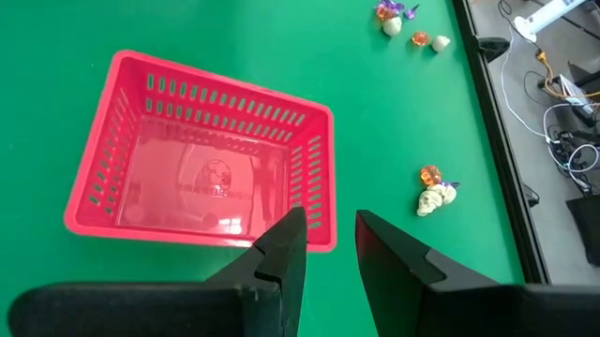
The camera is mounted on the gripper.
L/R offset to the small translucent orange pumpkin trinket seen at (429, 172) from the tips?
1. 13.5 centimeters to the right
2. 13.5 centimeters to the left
1
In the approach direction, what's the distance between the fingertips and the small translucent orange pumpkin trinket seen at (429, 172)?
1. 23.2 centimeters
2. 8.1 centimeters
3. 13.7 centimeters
1
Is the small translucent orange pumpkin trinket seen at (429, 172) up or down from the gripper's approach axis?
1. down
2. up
1
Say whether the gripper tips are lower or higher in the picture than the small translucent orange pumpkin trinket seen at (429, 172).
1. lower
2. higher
1
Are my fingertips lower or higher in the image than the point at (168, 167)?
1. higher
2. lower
2
